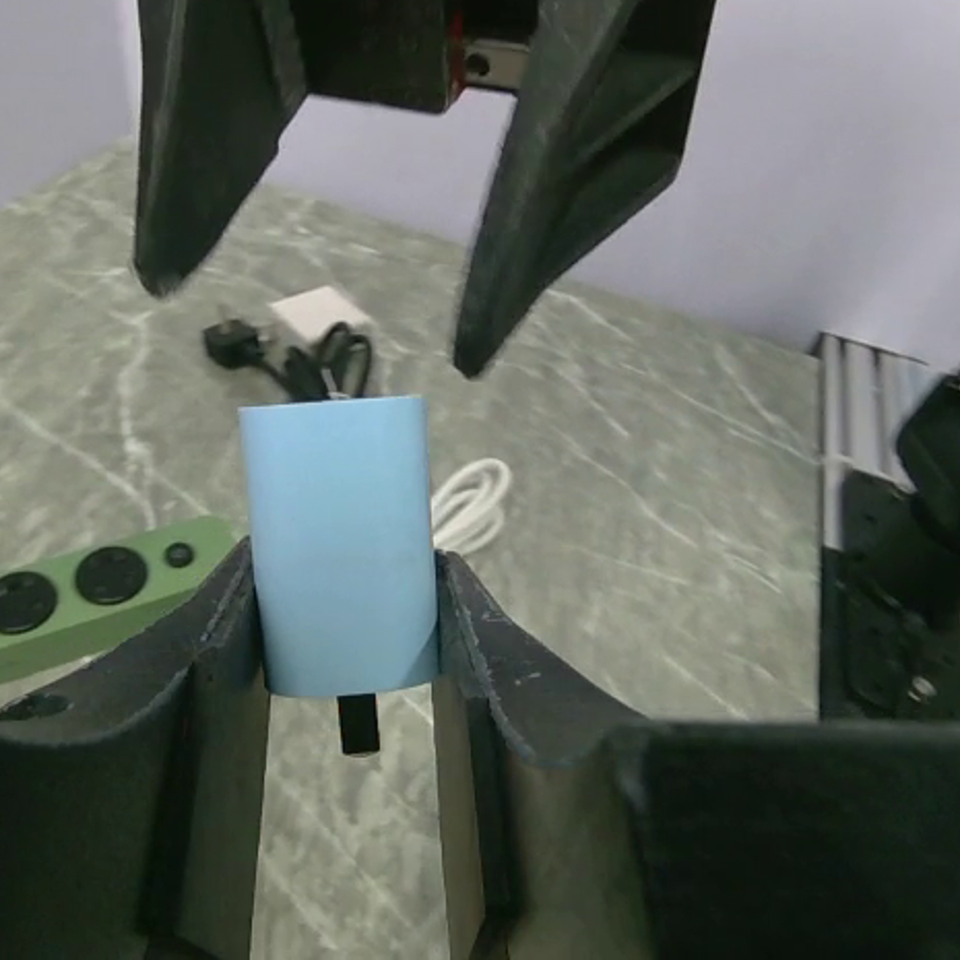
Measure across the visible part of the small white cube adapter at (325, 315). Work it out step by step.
True span ≈ 6.3 cm
Edges: (275, 325), (358, 309)
Span in pixels = sqrt((358 - 275)^2 + (325 - 309)^2) = 85 px
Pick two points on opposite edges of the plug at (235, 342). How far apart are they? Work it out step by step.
True span ≈ 3.8 cm
Edges: (207, 351), (259, 336)
Span in pixels = sqrt((259 - 207)^2 + (351 - 336)^2) = 54 px
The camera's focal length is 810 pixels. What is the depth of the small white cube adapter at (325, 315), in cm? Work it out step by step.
Depth = focal length * true span / span in pixels = 810 * 6.3 / 85 = 60.0 cm
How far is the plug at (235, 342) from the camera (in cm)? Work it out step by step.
Depth = focal length * true span / span in pixels = 810 * 3.8 / 54 = 57.0 cm
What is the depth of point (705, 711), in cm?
43.4
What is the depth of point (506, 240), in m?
0.140
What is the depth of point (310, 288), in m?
0.669
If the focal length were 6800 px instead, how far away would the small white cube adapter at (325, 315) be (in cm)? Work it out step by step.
Depth = focal length * true span / span in pixels = 6800 * 6.3 / 85 = 504.0 cm
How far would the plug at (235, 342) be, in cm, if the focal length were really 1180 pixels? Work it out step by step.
Depth = focal length * true span / span in pixels = 1180 * 3.8 / 54 = 83.0 cm
